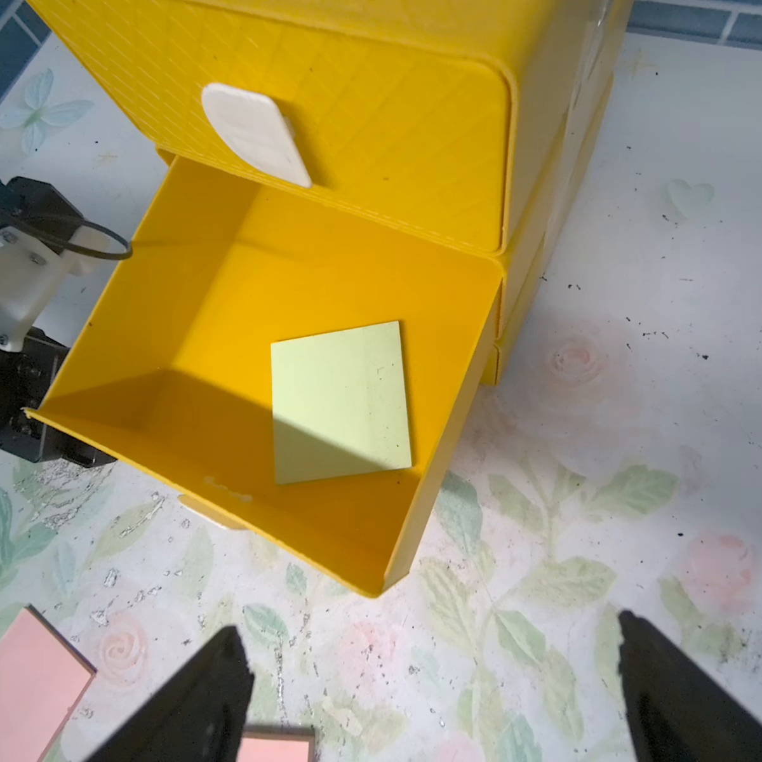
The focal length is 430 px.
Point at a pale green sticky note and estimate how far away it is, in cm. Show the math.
Position in the image: (337, 374)
Edges: (330, 332), (344, 475)
Apparent span = √((344 − 330)² + (475 − 332)²) = 144 px
Physical span ≈ 7.5 cm
Depth = focal length × physical span / apparent span = 430 × 7.5 / 144 = 22.4 cm
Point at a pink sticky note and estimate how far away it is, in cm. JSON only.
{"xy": [20, 700], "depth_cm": 29.4}
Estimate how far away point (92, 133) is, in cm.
45.4
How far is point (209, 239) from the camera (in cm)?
25.4
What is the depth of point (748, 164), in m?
0.339
